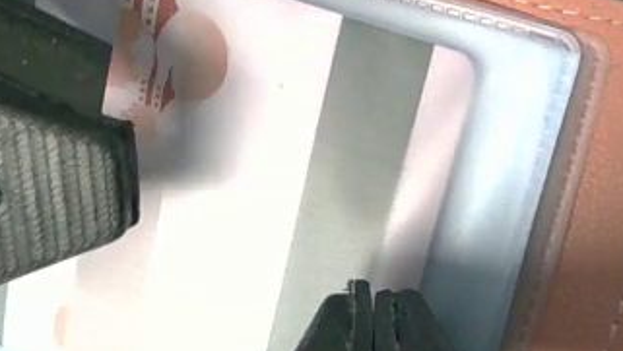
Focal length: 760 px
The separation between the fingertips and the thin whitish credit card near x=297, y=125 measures 28 mm.
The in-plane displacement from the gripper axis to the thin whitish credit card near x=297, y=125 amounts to 10 mm left and 21 mm up.
